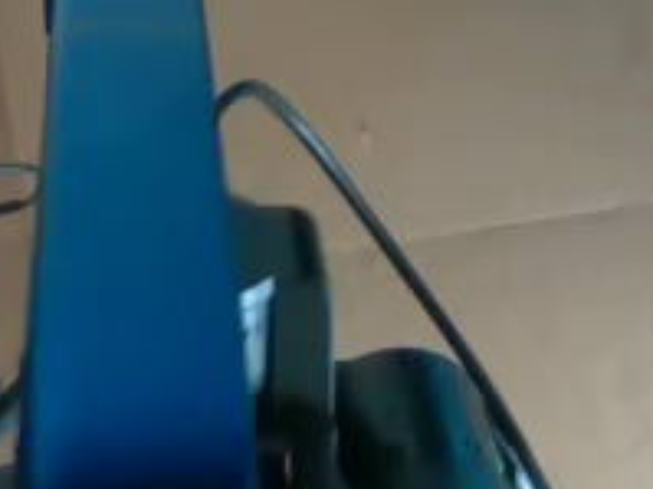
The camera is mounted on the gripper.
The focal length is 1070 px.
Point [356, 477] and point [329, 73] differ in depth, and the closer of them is point [356, 477].
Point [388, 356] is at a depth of 37.5 centimetres.
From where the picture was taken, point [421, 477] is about 33.7 centimetres away.
